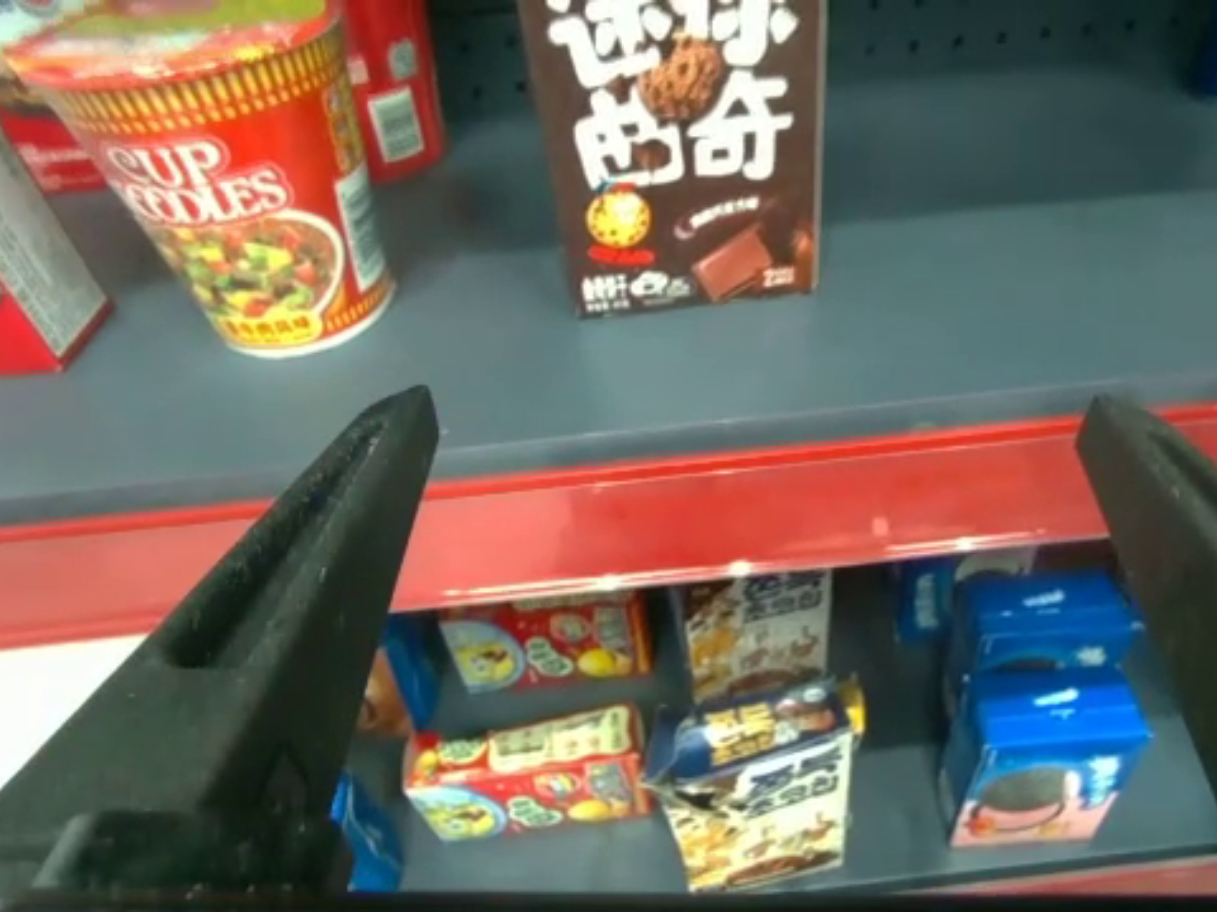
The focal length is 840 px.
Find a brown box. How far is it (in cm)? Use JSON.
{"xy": [678, 84], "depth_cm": 23.4}
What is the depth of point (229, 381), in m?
0.275
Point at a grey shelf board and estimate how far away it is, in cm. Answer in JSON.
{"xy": [1101, 231], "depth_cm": 31.6}
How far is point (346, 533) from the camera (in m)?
0.096
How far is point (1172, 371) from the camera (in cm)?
25.1
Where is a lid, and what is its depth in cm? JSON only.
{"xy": [1038, 708], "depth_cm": 44.5}
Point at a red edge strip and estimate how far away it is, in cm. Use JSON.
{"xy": [881, 497], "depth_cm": 24.3}
